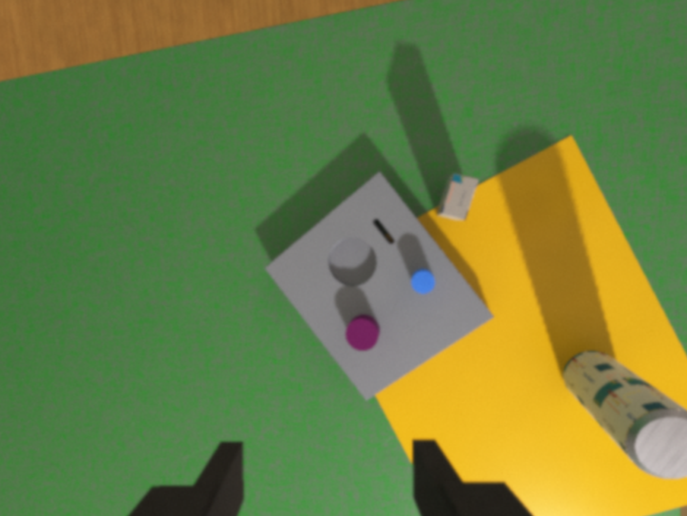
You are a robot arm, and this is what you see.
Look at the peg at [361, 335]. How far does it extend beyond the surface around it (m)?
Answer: 0.020
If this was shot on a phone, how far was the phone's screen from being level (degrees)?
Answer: 12
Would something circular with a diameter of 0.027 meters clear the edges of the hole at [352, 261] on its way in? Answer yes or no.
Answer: Yes.
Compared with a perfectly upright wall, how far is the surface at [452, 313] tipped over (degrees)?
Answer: 90
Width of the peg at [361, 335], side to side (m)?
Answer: 0.034
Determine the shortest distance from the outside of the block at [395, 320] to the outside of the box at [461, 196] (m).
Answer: 0.018
